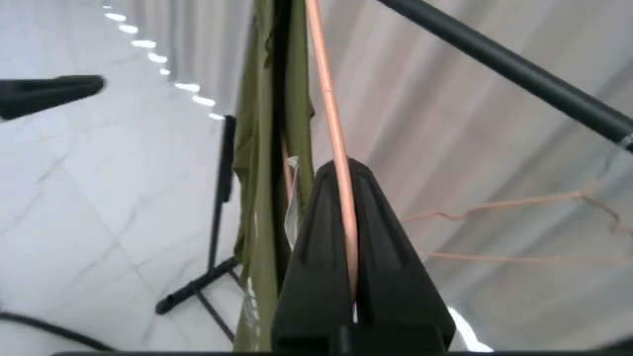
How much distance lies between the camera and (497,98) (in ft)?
2.903

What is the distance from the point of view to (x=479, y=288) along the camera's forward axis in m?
1.154

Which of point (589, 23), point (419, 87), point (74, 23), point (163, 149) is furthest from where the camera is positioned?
point (74, 23)

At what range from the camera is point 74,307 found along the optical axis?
96.6 centimetres

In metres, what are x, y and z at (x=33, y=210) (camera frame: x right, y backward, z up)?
(-0.997, -1.119, -0.115)

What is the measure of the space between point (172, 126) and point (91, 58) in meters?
0.679

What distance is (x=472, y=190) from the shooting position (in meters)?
1.058

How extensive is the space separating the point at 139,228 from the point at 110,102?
78.6cm

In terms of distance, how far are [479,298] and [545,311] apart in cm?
21.2

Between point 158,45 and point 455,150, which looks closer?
point 455,150

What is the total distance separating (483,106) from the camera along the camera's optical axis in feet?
3.038

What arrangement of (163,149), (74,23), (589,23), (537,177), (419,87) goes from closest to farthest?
(589,23) → (537,177) → (419,87) → (163,149) → (74,23)

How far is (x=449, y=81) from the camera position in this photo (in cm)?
96.9

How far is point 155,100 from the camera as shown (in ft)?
5.593

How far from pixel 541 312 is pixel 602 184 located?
490mm

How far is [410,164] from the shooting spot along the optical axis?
1202 millimetres

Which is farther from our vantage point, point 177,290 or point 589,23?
point 177,290

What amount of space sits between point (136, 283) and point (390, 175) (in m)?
1.005

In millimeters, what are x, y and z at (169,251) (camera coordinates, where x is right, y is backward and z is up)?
(-534, -1178, -274)

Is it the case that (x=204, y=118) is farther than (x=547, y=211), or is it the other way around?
(x=204, y=118)

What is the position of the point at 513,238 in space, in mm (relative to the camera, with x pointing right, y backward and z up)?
(633, -994, -193)

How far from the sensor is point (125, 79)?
68.45 inches

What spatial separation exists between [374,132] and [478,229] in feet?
1.680
